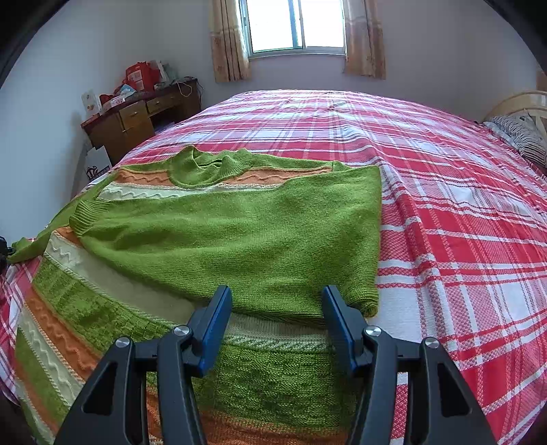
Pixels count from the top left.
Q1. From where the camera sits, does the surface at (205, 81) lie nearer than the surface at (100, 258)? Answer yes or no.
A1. no

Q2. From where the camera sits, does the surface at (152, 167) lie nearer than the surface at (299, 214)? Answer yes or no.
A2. no

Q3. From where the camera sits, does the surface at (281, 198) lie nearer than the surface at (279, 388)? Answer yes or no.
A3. no

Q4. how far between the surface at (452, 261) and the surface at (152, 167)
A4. 16.5 inches

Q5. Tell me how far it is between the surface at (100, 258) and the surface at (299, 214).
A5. 8.2 inches

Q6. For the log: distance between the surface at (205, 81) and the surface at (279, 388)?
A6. 98.5 inches

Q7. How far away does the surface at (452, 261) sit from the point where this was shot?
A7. 5.3 inches

